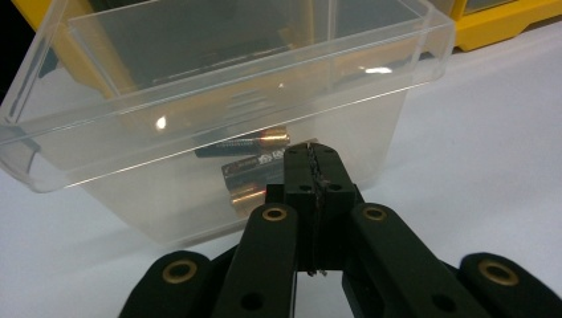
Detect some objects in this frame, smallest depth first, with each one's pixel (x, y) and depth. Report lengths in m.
- black copper battery: [264, 168]; 0.123 m
- black copper battery: [244, 199]; 0.137 m
- yellow plastic frame: [503, 21]; 0.223 m

